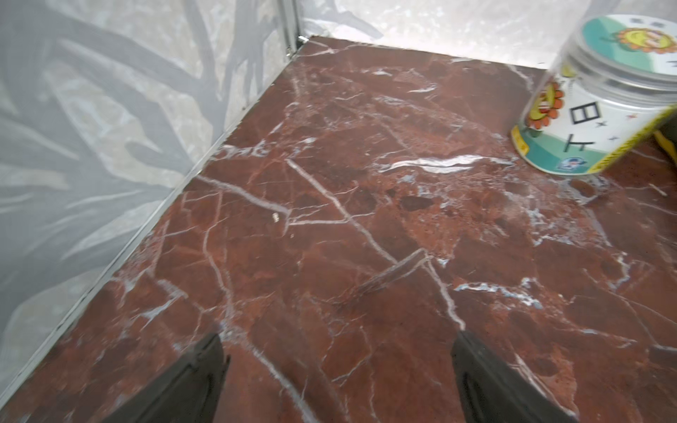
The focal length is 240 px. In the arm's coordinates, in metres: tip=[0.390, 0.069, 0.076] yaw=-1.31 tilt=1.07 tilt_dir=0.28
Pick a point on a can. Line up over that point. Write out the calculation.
Can: at (605, 96)
Spot straight below the gripper: (342, 359)
Offset right in the image ≈ 0.181 m
Offset up in the image ≈ 0.136 m
Image right, in the arm's axes = (cos(yaw), sin(yaw)) = (cos(-1.31), sin(-1.31)) = (0.258, -0.966)
Image up, in the arm's axes = (-sin(yaw), cos(yaw)) = (0.966, 0.258)
Move = offset right * image right + offset up * image up = 0.181 * (0.258, -0.966) + 0.136 * (0.966, 0.258) = (0.178, -0.140) m
Goal = tip + move = (0.390, 0.069) + (0.178, -0.140) = (0.568, -0.071) m
Length of the move = sqrt(0.178^2 + (-0.140)^2) = 0.226 m
Lined up before moving (within 0.02 m)? 0.226 >= 0.02, so no
